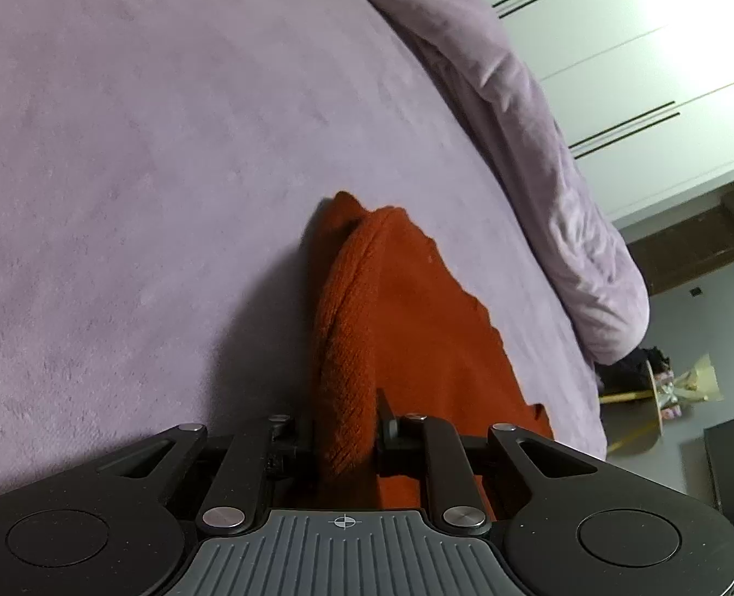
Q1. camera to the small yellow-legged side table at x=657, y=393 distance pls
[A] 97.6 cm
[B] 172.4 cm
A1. [B]

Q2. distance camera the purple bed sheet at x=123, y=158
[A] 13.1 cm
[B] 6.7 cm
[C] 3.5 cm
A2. [A]

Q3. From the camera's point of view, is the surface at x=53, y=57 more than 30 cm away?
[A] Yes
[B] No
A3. [B]

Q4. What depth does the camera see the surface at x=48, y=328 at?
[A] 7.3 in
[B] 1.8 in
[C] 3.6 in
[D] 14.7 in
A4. [C]

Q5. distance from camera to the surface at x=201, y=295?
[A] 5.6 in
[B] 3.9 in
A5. [A]

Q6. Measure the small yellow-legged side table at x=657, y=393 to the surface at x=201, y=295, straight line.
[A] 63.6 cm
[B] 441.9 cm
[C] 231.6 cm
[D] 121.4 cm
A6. [C]

